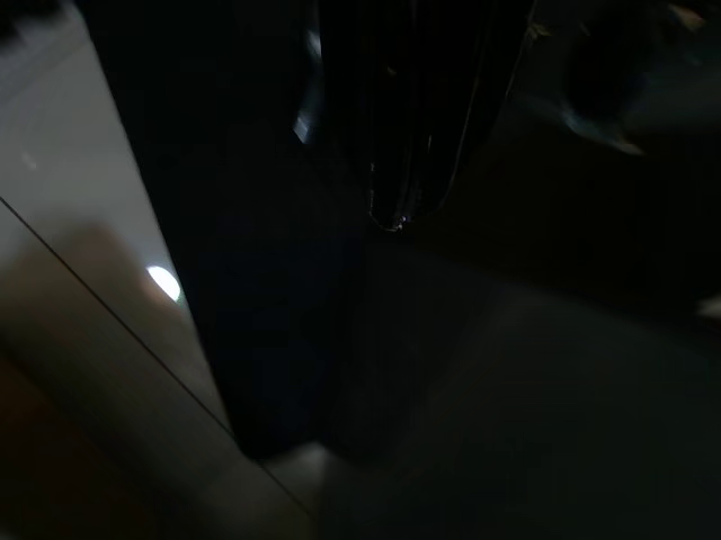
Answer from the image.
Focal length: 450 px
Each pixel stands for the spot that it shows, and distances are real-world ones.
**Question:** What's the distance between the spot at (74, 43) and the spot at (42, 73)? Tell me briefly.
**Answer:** Around 5.2 cm.

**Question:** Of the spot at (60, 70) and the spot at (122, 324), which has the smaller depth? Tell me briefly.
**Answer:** Going with the spot at (60, 70).

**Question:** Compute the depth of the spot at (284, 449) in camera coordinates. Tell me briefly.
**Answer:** Maybe 75.7 cm.

